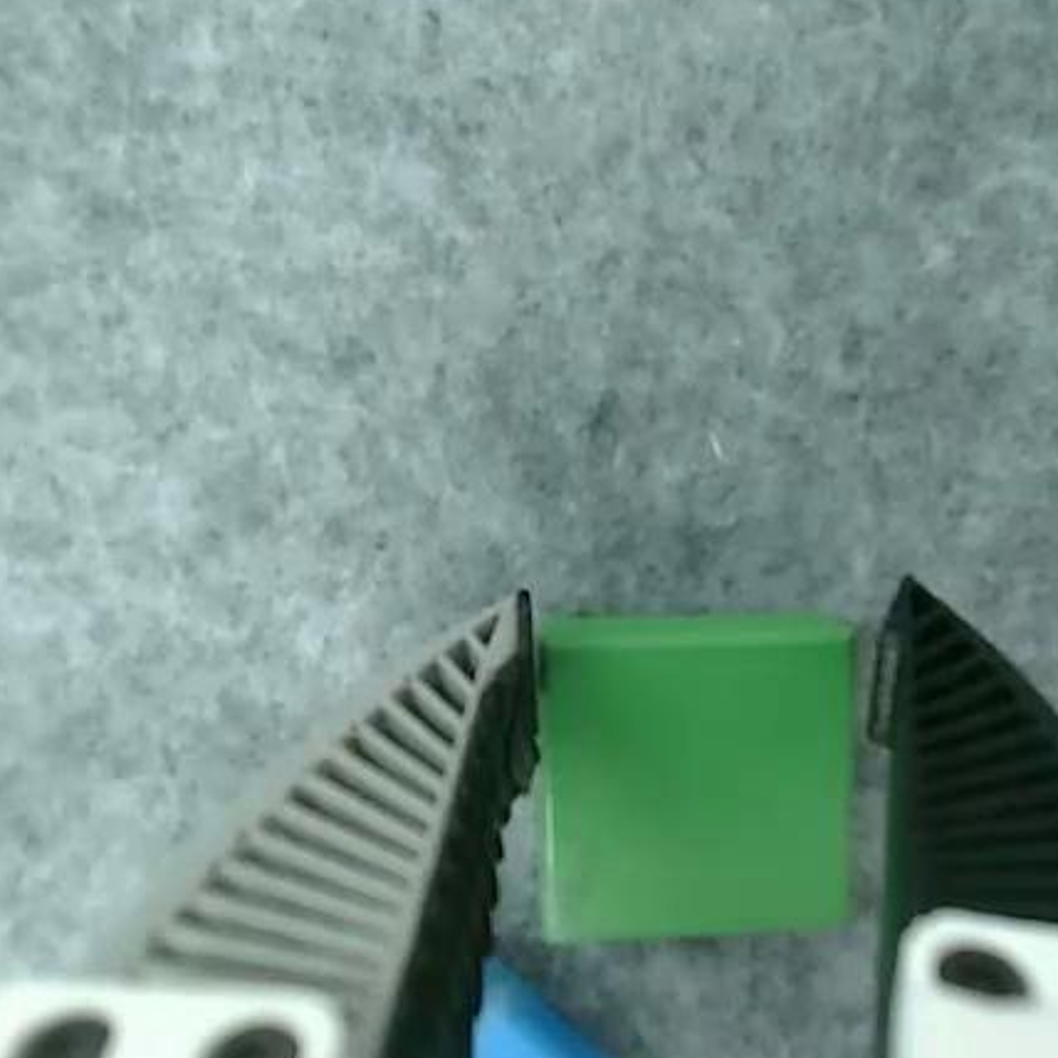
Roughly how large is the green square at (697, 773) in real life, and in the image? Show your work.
Actual size ≈ 3.6 cm
Opposite edges: (697, 619), (697, 935)
Size in the image = 935 − 619 = 316 px
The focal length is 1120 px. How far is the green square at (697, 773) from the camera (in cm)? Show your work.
Distance from the camera = focal length × actual size ÷ size in the image = 1120 × 3.6 ÷ 316 = 12.8 cm
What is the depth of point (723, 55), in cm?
12.9
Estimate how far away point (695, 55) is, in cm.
12.8
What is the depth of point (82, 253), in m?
0.12
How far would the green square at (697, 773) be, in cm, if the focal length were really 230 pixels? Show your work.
Distance from the camera = focal length × actual size ÷ size in the image = 230 × 3.6 ÷ 316 = 2.6 cm
